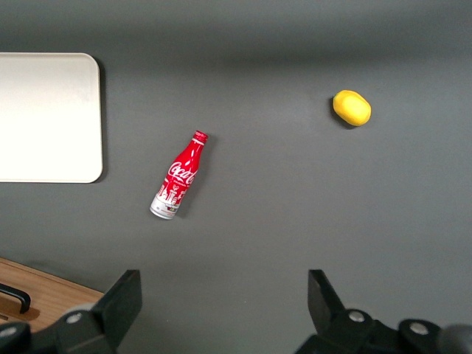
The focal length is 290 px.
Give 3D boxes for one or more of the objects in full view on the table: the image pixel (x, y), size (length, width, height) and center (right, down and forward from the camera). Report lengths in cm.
1. yellow lemon: [349, 105]; [7.8, 5.4, 3.9]; [22.8, -13.8, 56.6] cm
2. red coca-cola bottle: [181, 172]; [19.0, 5.2, 3.9]; [-11.0, -0.3, 58.4] cm

